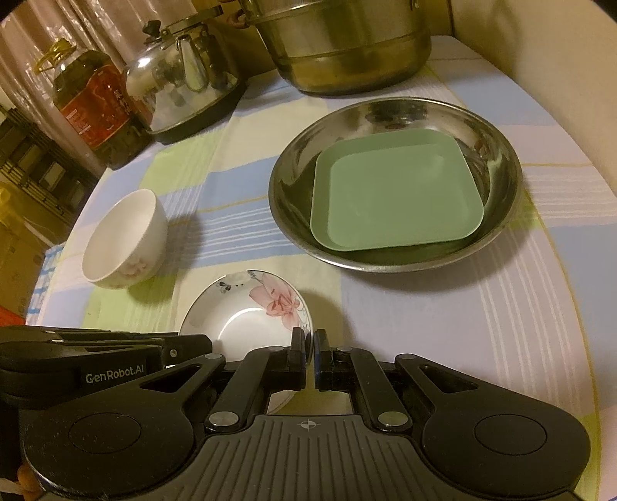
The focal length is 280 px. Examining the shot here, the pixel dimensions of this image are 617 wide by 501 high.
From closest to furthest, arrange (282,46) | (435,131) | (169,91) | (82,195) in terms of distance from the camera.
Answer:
(435,131) < (282,46) < (169,91) < (82,195)

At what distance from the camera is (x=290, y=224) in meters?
0.215

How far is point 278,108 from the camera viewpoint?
39.6cm

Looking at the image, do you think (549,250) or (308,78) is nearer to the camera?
(549,250)

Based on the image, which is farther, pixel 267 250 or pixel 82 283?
pixel 82 283

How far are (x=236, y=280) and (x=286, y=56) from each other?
0.335m

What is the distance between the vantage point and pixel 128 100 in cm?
39.9

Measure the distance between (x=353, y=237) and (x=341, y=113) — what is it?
0.144 m

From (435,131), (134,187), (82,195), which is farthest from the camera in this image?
(82,195)

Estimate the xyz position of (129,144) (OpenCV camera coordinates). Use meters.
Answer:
(-0.381, -0.262, 0.491)

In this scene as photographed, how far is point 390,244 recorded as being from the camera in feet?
0.665

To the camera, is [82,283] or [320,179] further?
[82,283]

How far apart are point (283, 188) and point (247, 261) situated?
71 millimetres

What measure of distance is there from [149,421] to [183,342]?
0.107 meters

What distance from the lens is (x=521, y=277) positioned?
0.530ft

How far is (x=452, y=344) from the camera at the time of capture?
0.160 meters

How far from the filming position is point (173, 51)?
0.338m

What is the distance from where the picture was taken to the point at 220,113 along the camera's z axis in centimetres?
44.7

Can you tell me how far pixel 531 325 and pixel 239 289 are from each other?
197 mm

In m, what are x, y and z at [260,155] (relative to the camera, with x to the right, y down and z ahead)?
(-0.058, -0.139, 0.336)

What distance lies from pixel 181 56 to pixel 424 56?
1.157 feet

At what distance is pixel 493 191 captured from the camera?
178mm

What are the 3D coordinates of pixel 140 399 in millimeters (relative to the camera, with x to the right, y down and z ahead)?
(-42, 33, 57)
